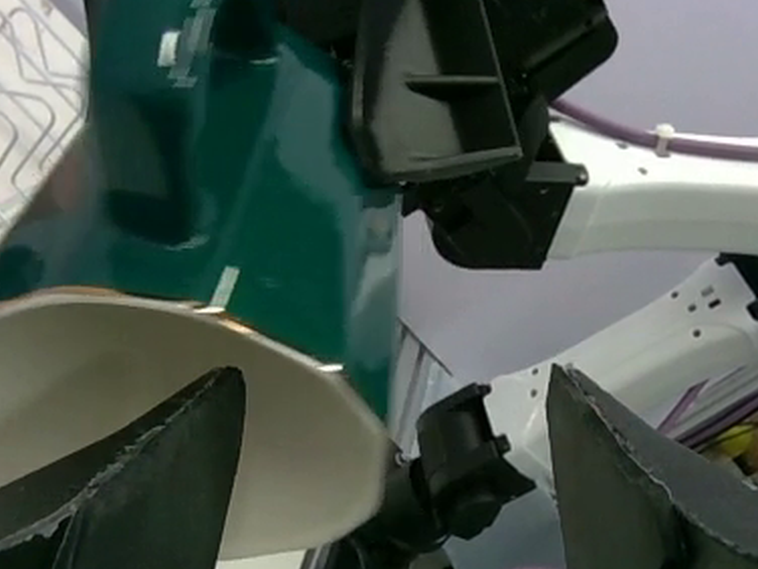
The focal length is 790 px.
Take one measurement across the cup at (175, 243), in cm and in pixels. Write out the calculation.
Real size ≈ 7.1 cm
Endpoints: (44, 181), (394, 348)
Size in the image = √((394 - 44)² + (348 - 181)²) = 388 px
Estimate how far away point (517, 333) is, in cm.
87.8
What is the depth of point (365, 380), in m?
0.14
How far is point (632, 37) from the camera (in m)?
0.72
